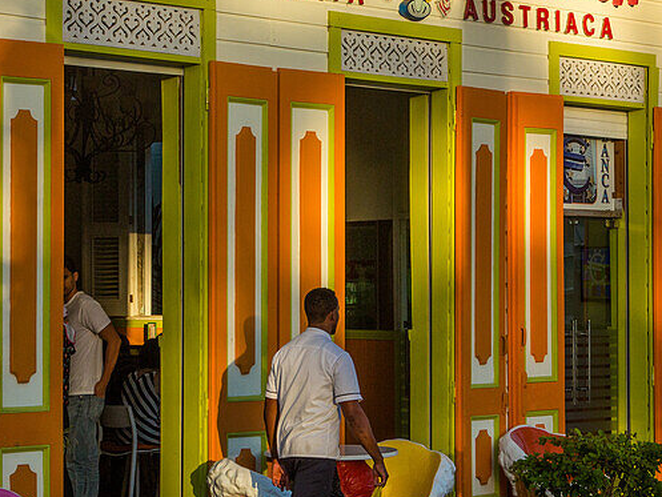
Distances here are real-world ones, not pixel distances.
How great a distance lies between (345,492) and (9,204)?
2.68m

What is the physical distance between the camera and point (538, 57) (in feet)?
44.2

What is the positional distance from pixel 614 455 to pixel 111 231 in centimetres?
704

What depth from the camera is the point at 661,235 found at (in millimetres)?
14505

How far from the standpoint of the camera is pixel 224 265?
1116 centimetres

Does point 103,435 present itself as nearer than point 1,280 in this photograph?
No

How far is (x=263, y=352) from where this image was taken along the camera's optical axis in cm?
1138

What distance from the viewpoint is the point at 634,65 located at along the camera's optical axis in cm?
1434

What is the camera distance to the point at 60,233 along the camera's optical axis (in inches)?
405

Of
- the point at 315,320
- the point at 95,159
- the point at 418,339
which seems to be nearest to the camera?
the point at 315,320

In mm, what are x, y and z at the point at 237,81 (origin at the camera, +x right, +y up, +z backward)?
(-627, 1119, -11259)

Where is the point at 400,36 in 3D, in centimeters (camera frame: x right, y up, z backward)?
(51, 157, -1240)

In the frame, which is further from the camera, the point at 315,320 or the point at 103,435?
the point at 103,435

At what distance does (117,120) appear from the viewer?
1552cm

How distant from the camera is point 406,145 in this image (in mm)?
13937

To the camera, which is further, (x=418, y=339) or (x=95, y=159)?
(x=95, y=159)

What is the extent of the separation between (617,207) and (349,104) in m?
2.49

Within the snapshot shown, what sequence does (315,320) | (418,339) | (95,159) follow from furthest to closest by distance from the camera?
(95,159)
(418,339)
(315,320)

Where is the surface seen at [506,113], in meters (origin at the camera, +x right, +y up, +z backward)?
(1.39, 1.06, -13.17)

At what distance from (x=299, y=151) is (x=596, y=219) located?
3.74m

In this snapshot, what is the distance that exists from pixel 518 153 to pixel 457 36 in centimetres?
110

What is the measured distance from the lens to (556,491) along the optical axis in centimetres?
1005

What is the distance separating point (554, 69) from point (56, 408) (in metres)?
5.45
